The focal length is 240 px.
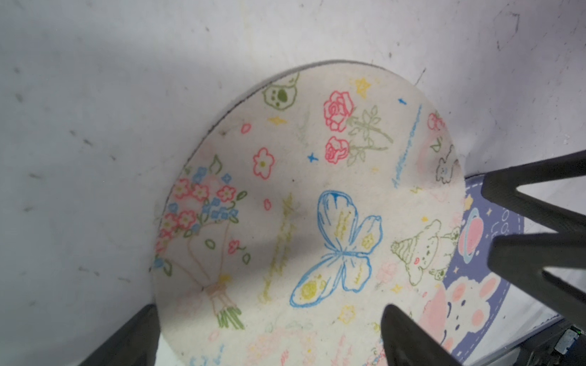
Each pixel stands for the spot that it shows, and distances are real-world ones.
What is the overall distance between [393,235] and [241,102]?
0.368 ft

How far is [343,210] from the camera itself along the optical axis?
12.3 cm

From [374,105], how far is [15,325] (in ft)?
0.506

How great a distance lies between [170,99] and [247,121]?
0.088ft

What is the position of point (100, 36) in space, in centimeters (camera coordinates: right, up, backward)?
(-5.6, 4.0, -6.5)

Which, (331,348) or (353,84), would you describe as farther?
(331,348)

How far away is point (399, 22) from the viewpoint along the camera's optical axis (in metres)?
0.111

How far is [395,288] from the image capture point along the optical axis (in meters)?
0.159

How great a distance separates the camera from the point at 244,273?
104mm

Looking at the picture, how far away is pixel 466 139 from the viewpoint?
0.513ft

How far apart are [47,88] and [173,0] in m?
0.043

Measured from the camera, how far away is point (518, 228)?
0.715ft

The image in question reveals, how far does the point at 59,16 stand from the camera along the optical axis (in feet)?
0.196

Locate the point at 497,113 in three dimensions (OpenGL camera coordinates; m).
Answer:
(0.130, 0.042, -0.164)

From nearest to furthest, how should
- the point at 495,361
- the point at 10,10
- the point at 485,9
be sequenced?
1. the point at 10,10
2. the point at 485,9
3. the point at 495,361

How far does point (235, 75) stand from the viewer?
85mm

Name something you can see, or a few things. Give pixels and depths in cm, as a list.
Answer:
- floral coaster [307,212]: 11.3 cm

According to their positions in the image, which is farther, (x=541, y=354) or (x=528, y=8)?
(x=541, y=354)
